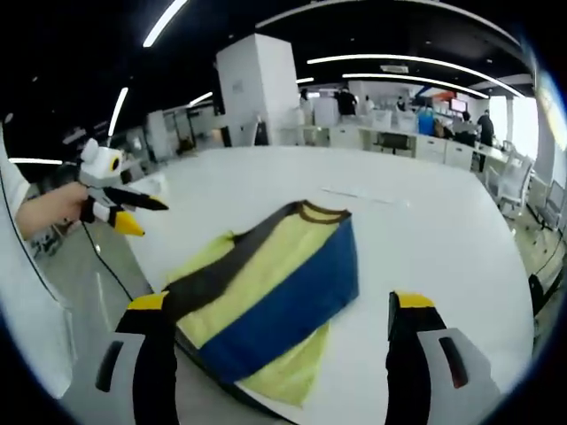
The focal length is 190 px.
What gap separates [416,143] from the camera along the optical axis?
1695 mm

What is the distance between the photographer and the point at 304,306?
26.8 centimetres

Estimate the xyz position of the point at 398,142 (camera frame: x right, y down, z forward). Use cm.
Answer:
(203.8, -121.6, 260.7)

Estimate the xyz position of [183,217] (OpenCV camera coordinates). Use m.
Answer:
(-0.341, 0.017, 0.609)

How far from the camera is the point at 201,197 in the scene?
29.11 inches

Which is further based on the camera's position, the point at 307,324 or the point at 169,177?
the point at 169,177

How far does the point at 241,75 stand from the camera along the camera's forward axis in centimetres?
259.4

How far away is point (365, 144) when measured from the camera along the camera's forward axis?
2.52 meters

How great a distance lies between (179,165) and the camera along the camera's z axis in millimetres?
1524

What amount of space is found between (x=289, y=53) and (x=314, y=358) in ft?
13.63

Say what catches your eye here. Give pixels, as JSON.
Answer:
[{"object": "table", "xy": [444, 229]}]

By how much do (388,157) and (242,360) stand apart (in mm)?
1088

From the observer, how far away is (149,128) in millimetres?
5332

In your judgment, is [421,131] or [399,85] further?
[399,85]

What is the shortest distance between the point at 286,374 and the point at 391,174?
77.1 cm

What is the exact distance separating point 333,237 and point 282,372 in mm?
294

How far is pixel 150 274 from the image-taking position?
1.223 ft

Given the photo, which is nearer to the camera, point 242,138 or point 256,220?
point 256,220
